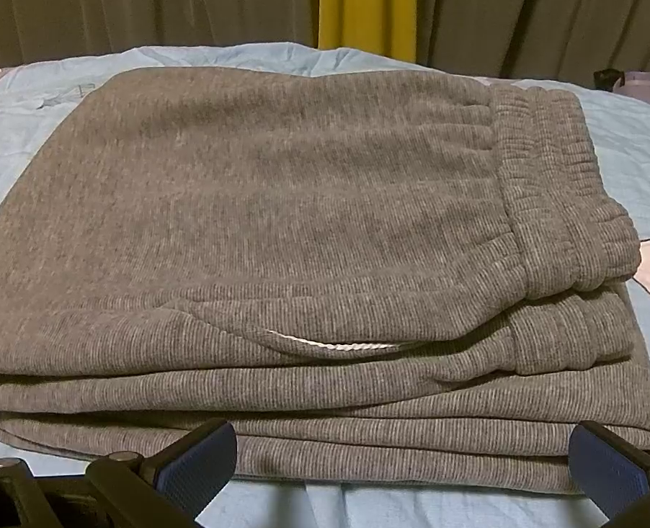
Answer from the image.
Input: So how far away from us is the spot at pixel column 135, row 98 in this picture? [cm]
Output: 31.8
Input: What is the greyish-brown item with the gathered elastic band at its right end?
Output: It is a pair of pants.
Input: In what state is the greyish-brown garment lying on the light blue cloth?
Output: Neatly folded
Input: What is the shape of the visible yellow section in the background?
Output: An upright rectangle
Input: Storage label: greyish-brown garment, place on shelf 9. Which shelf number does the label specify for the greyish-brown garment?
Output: Shelf 9
